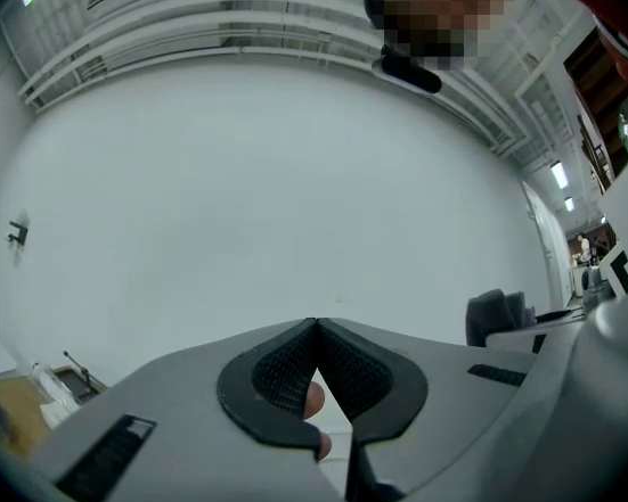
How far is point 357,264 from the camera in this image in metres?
0.540

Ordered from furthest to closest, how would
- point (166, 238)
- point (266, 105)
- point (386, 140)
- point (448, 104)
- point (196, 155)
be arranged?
point (448, 104), point (386, 140), point (266, 105), point (196, 155), point (166, 238)

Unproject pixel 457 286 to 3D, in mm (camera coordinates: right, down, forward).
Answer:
(629, 168, 630)

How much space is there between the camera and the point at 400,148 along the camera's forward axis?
783 millimetres

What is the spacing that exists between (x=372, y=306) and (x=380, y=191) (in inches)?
17.51

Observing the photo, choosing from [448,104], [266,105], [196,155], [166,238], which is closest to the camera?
[166,238]

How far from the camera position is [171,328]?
364 mm

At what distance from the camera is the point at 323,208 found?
56.3cm

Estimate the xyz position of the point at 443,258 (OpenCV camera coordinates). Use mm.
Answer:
(561, 44, 647)

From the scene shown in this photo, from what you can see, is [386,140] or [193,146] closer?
[193,146]

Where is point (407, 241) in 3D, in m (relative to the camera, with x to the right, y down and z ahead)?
(0.359, -0.031, 0.616)

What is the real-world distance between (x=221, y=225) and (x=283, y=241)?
0.190 meters

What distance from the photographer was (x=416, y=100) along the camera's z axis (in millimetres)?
1088

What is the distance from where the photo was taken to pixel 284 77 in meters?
0.755

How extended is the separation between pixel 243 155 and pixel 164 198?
314mm

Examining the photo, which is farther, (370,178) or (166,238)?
(370,178)

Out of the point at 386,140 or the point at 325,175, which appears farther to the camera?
the point at 386,140

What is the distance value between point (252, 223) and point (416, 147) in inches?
40.11

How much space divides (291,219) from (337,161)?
1.104 ft

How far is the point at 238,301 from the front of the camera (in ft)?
1.412

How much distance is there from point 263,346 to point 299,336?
23mm

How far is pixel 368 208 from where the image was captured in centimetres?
61.0

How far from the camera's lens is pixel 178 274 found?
0.403 meters
